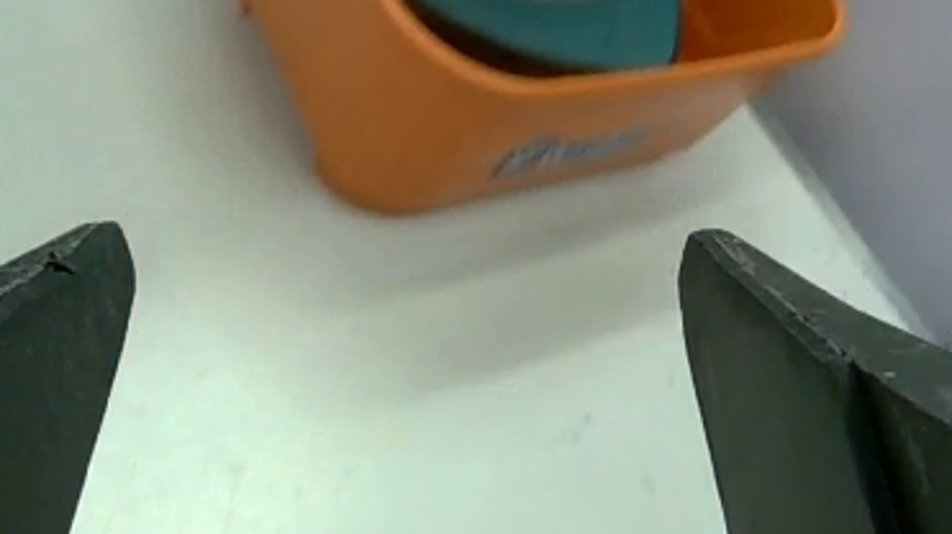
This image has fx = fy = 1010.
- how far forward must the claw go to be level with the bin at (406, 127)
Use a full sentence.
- To be level with the bin at (406, 127), the gripper must still advance 270 mm.
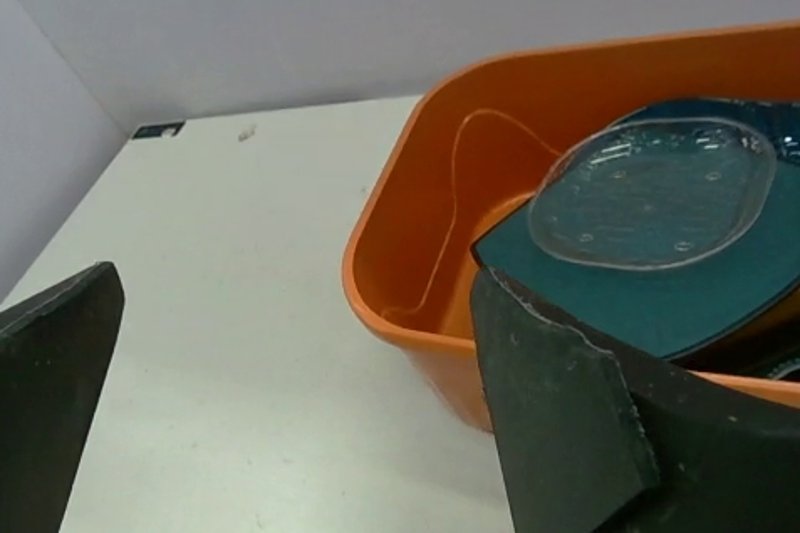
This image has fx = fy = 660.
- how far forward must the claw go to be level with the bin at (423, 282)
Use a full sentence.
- To be level with the bin at (423, 282), the gripper must still advance 207 mm.
